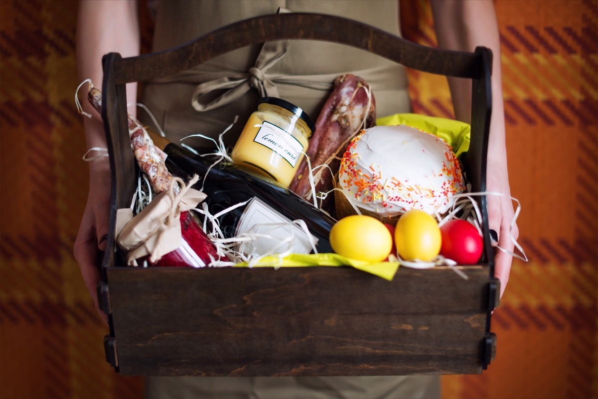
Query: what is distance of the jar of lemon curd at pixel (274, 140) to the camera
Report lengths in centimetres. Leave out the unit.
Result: 68
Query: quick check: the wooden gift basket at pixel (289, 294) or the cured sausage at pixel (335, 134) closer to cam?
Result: wooden gift basket
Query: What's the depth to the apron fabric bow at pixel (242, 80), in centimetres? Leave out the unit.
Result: 76
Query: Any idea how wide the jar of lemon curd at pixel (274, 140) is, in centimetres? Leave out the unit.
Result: 7
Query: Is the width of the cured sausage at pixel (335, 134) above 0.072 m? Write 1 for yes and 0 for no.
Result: 0
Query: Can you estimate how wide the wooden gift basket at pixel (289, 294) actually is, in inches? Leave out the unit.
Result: 13
